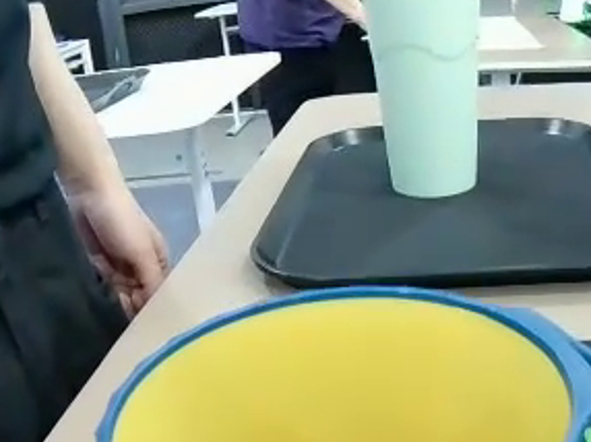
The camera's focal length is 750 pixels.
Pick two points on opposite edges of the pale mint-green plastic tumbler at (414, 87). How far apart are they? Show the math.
Real span ≈ 7.1 cm
Endpoints: (379, 87), (476, 87)
Span in pixels = 476 − 379 = 97 px
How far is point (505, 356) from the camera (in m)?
0.127
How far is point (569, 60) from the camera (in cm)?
172.6
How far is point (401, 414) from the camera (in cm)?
14.1
